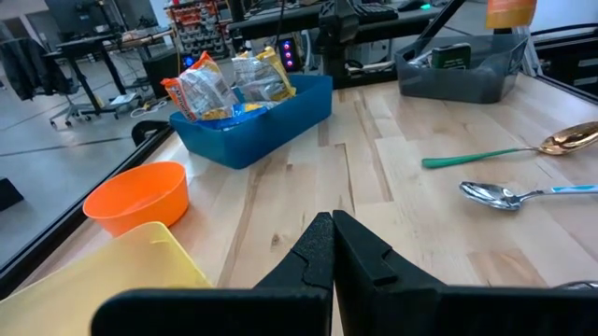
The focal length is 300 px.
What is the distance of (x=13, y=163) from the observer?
10.546 feet

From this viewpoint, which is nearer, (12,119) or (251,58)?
(251,58)

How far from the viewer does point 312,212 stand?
0.340 meters

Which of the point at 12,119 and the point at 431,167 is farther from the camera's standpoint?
the point at 12,119

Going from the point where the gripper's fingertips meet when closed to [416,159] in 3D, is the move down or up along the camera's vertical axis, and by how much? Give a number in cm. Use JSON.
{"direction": "up", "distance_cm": 3.4}

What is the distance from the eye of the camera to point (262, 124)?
45.3 centimetres

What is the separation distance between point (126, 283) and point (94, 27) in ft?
14.884

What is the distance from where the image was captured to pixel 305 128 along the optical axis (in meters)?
0.531

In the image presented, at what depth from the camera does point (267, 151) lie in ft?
1.572

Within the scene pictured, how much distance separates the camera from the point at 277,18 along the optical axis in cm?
113.8

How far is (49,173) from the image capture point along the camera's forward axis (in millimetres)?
2842

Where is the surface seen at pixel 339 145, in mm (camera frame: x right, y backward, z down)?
(58, -465, -40)

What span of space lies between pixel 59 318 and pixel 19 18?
17.832 ft

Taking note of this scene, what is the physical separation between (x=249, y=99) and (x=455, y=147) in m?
0.371

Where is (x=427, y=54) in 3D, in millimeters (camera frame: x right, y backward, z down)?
(243, -581, -225)

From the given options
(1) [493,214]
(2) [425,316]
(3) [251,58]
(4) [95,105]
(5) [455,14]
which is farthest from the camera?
(4) [95,105]

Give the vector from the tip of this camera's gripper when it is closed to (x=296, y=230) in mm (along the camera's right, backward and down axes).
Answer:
(-15, -209, 43)

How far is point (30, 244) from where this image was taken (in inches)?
13.71

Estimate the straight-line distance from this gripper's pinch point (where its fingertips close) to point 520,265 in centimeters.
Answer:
21.3

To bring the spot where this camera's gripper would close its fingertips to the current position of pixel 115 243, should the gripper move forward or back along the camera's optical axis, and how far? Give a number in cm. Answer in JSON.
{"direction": "forward", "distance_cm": 13.3}

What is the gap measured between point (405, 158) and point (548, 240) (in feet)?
0.592

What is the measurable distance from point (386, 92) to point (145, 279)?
0.548 m

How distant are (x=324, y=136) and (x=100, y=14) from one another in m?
4.457

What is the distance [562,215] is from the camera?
271 mm

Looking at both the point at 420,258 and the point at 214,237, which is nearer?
the point at 420,258

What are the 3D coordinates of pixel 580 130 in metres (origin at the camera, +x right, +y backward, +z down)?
(0.320, -0.344, -0.047)

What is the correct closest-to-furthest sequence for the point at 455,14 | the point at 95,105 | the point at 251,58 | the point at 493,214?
the point at 493,214 < the point at 251,58 < the point at 455,14 < the point at 95,105
